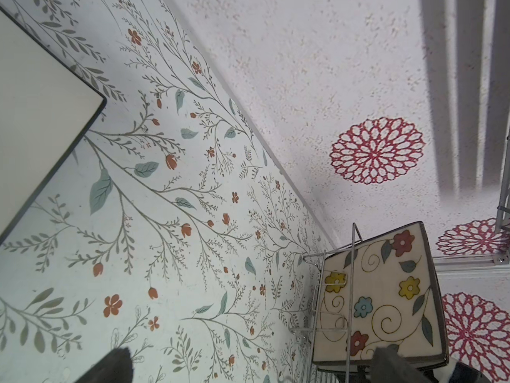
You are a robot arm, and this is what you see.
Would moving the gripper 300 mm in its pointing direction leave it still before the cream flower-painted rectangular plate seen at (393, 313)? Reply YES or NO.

NO

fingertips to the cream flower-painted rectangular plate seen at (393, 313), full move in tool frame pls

214 mm right, 208 mm down, 218 mm forward

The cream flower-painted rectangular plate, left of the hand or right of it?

Right

